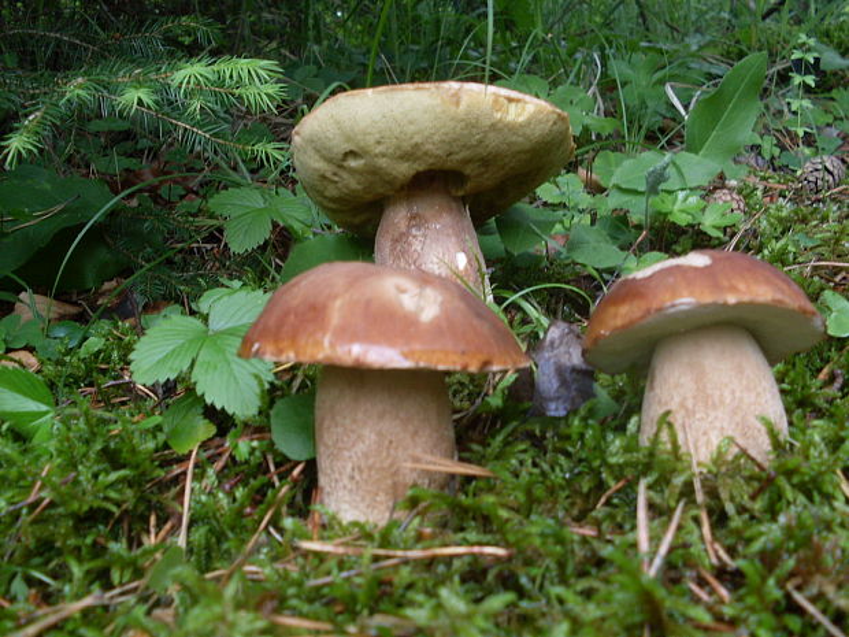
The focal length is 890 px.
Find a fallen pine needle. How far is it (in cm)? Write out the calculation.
Position in the image: (407, 554)
Edge pixels: (297, 545), (511, 554)
Size in the image = sqrt((511 - 297)**2 + (554 - 545)**2) = 214 px
Physical size ~ 7.2 cm
Depth = focal length * physical size / size in the image = 890 * 7.2 / 214 = 29.9 cm
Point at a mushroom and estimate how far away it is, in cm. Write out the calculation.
Position in the image: (379, 371)
Edge pixels: (374, 265), (382, 522)
Size in the image = sqrt((382 - 374)**2 + (522 - 265)**2) = 257 px
Physical size ~ 9.0 cm
Depth = focal length * physical size / size in the image = 890 * 9.0 / 257 = 31.2 cm
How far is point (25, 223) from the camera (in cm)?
51.0
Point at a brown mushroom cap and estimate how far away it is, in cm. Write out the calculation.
Position in the image: (379, 322)
Edge pixels: (262, 314), (511, 333)
Size in the image = sqrt((511 - 262)**2 + (333 - 314)**2) = 250 px
Physical size ~ 8.3 cm
Depth = focal length * physical size / size in the image = 890 * 8.3 / 250 = 29.5 cm
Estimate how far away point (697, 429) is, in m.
0.336
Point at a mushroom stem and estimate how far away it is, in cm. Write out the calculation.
Position in the image: (378, 437)
Edge pixels: (340, 518), (411, 370)
Size in the image = sqrt((411 - 340)**2 + (518 - 370)**2) = 164 px
Physical size ~ 6.0 cm
Depth = focal length * physical size / size in the image = 890 * 6.0 / 164 = 32.6 cm
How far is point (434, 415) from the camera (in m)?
0.336
